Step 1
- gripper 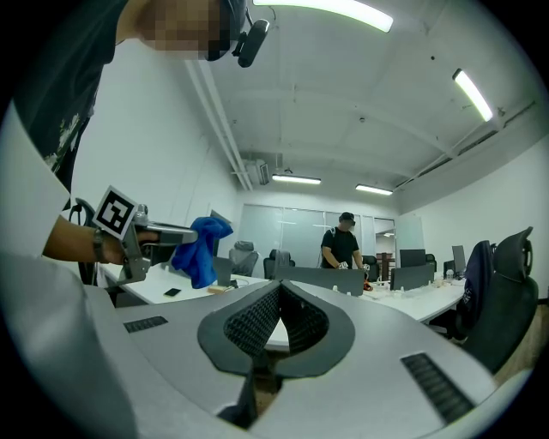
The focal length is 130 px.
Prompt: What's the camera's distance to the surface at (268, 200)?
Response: 352 centimetres

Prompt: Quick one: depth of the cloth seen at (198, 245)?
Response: 24 centimetres

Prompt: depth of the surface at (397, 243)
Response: 315 centimetres

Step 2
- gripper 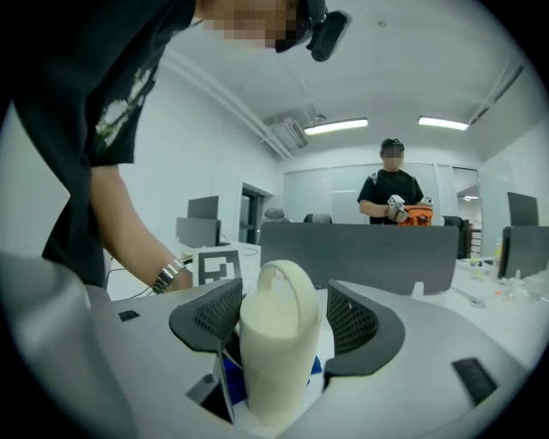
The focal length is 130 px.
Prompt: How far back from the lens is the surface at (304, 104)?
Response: 203 centimetres

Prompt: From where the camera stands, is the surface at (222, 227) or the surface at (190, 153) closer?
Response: the surface at (190, 153)

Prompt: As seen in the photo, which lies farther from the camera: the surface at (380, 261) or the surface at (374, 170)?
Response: the surface at (374, 170)

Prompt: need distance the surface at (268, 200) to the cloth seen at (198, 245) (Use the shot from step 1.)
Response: 334 centimetres

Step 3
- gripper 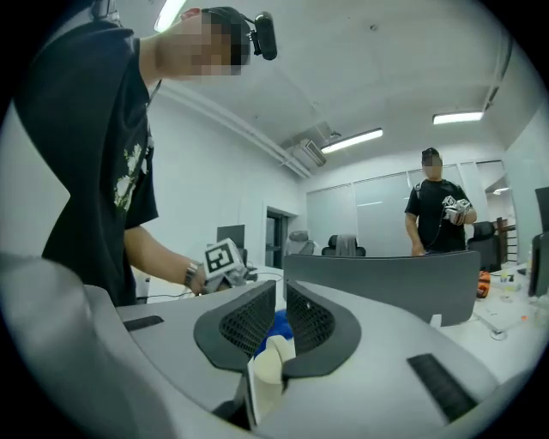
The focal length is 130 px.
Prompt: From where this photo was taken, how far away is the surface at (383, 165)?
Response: 205 centimetres

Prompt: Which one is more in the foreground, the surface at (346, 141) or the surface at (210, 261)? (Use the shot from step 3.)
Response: the surface at (210, 261)

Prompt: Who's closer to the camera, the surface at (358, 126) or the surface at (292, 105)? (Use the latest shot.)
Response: the surface at (292, 105)

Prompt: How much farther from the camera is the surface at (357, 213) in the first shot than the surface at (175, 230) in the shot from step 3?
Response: 211 centimetres

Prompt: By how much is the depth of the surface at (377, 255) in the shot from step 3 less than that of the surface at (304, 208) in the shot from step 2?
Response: 82 centimetres

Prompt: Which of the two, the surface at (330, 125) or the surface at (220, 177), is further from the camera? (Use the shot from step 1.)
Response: the surface at (220, 177)

